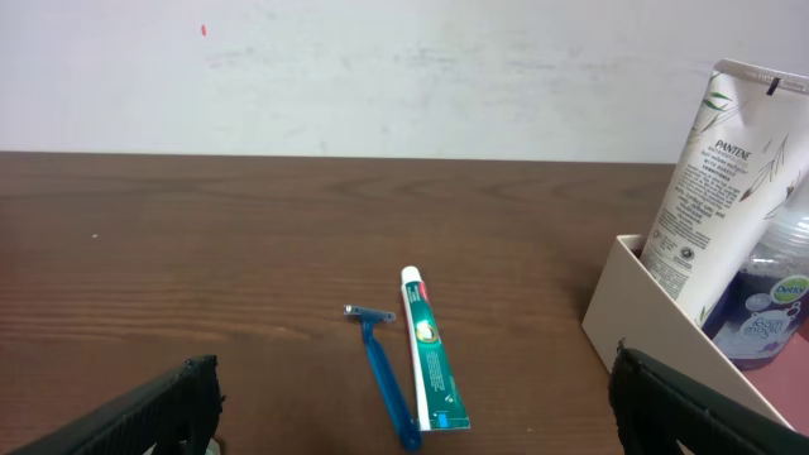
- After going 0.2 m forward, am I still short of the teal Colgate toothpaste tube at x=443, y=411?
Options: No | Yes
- No
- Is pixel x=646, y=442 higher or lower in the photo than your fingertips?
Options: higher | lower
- lower
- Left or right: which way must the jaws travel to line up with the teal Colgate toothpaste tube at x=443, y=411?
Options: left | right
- right
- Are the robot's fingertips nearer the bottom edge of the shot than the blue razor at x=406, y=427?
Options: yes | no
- no
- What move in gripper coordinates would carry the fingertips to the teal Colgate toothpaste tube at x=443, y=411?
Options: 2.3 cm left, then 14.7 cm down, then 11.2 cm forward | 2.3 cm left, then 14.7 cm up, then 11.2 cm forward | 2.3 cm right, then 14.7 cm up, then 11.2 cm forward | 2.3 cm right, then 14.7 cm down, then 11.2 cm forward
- 2.3 cm right, then 14.7 cm down, then 11.2 cm forward
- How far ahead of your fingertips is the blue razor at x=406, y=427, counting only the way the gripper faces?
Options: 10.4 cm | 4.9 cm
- 10.4 cm
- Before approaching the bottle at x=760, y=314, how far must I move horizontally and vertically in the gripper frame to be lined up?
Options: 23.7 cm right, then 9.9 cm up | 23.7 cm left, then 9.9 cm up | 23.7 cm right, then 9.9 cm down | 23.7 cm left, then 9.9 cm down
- 23.7 cm right, then 9.9 cm down
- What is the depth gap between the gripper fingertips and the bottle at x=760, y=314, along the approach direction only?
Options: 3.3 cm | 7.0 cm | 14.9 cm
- 14.9 cm
